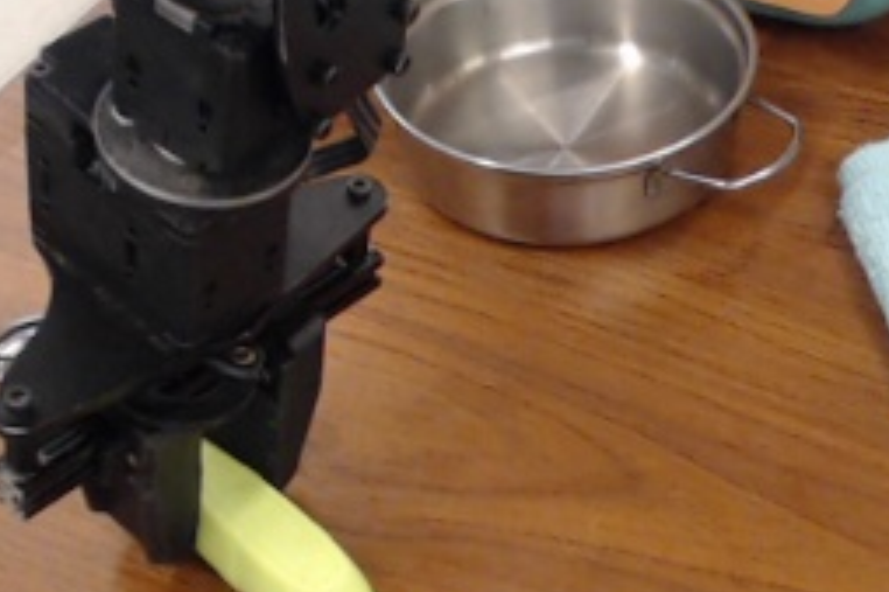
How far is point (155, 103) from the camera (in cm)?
38.2
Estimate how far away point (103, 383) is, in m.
0.41
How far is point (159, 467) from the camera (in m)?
0.43
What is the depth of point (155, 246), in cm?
40.2
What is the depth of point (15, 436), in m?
0.40
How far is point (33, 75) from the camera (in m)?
0.40
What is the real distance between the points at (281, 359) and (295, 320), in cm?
0.9
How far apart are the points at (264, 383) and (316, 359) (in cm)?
1.3
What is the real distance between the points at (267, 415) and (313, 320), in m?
0.03
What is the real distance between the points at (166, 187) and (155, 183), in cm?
0.2
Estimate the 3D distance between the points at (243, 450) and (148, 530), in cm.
3.9
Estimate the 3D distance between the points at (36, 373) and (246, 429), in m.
0.07
